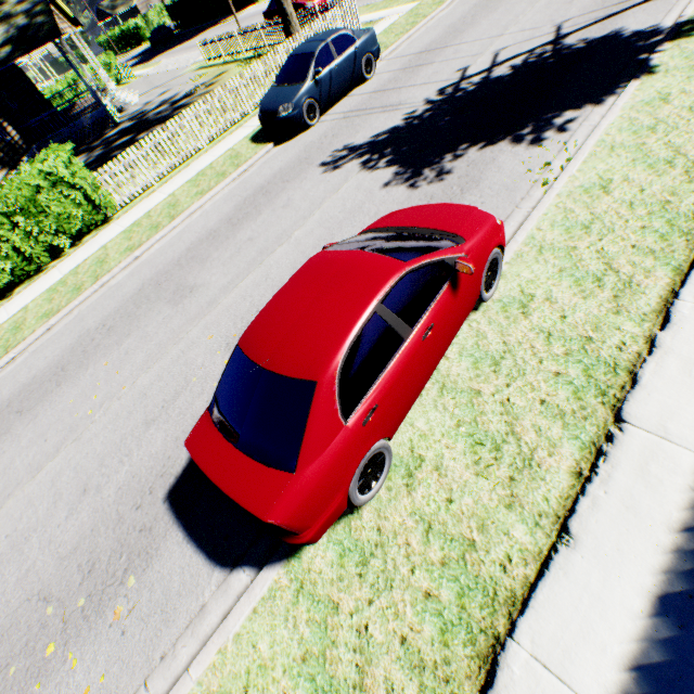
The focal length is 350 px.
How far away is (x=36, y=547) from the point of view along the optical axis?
495 cm

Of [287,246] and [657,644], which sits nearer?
[657,644]

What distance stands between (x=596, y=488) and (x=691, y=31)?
33.0ft

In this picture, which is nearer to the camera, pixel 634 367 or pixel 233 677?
pixel 233 677

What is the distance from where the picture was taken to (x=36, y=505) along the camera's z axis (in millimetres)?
5406

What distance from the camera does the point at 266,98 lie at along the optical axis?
11234 mm

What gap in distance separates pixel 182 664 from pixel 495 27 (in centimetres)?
1689

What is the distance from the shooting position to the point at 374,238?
14.8 ft

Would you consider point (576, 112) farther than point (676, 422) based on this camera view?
Yes

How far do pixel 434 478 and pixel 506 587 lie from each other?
3.51 feet

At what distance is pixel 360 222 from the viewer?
23.4ft

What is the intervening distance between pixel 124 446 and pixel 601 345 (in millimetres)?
6858

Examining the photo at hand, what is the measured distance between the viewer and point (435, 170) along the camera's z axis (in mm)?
7395

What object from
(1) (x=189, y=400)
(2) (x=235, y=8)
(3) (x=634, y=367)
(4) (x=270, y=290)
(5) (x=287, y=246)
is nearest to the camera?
(3) (x=634, y=367)

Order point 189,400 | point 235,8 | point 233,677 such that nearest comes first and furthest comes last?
point 233,677 < point 189,400 < point 235,8

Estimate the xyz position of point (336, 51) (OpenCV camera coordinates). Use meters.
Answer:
(-0.33, -9.33, 10.96)

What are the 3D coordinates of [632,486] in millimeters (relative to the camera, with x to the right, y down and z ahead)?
(2581, 1259, 3135)

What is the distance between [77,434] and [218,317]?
10.3 feet

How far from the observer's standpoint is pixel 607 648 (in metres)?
2.61

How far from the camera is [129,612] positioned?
400cm

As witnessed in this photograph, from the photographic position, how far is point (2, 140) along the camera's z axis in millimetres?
18688

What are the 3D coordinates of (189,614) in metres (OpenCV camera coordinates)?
(-1.73, 2.92, 3.79)

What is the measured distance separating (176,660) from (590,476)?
4.54 metres
